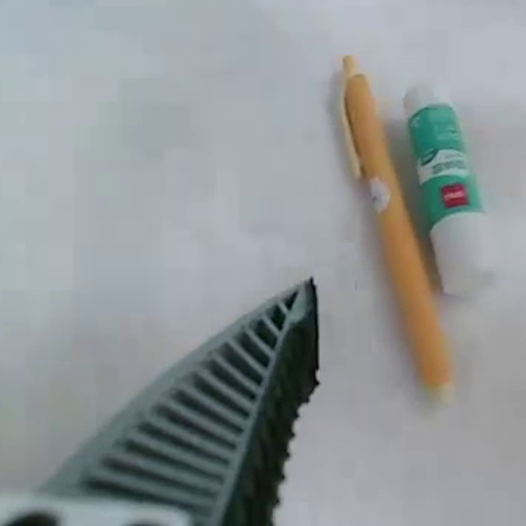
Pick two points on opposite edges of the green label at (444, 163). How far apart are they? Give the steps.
Physical span ≈ 2.1 cm
Endpoints: (417, 170), (466, 158)
Span in pixels = √((466 − 417)² + (170 − 158)²) = 50 px
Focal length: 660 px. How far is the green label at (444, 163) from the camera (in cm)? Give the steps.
Distance from the camera = focal length × physical span / span in pixels = 660 × 2.1 / 50 = 27.7 cm
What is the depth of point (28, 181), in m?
0.276
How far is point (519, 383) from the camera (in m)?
0.245
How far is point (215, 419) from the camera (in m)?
0.096
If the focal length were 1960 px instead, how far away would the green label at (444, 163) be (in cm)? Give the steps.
Distance from the camera = focal length × physical span / span in pixels = 1960 × 2.1 / 50 = 82.3 cm
